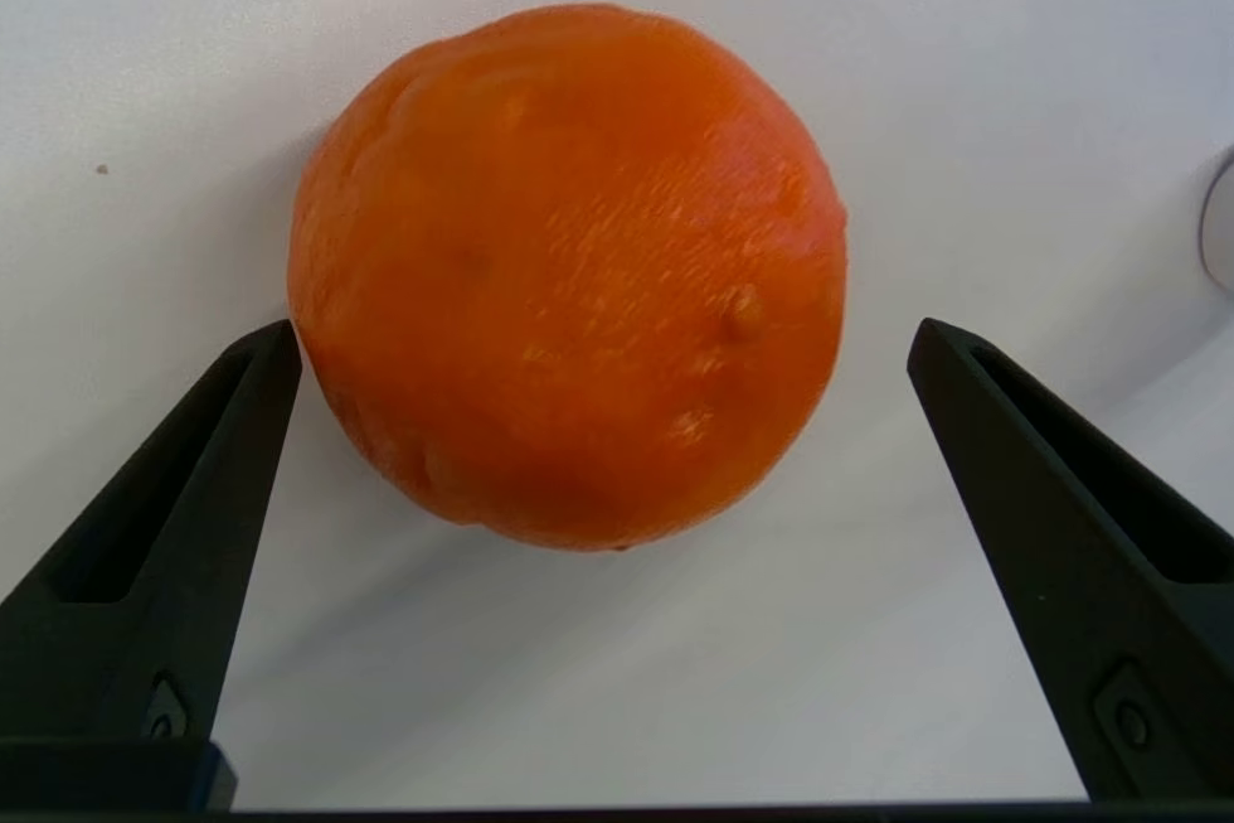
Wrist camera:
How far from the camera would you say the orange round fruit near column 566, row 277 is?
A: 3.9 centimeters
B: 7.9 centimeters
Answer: B: 7.9 centimeters
